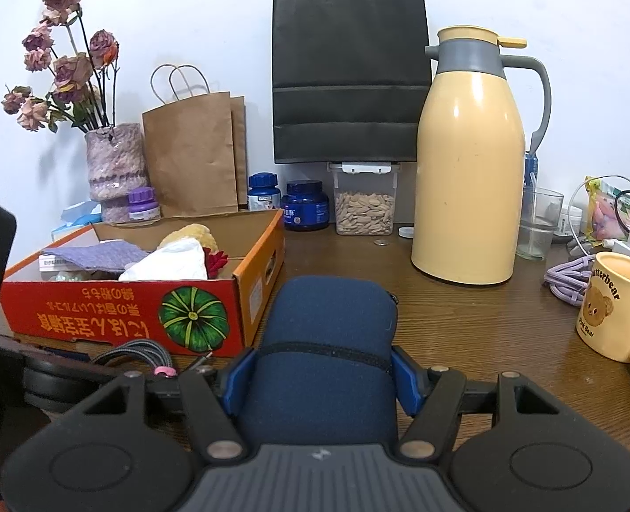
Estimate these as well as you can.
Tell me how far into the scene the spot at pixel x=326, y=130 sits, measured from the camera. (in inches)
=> 19.2 in
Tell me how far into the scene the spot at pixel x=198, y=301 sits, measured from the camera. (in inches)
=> 8.9 in
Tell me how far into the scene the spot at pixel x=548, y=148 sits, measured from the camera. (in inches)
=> 21.7 in
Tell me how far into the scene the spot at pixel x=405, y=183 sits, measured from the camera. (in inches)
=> 23.8 in
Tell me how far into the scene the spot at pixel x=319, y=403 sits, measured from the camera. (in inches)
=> 4.0 in
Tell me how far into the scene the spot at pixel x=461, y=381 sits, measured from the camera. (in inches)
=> 3.3 in
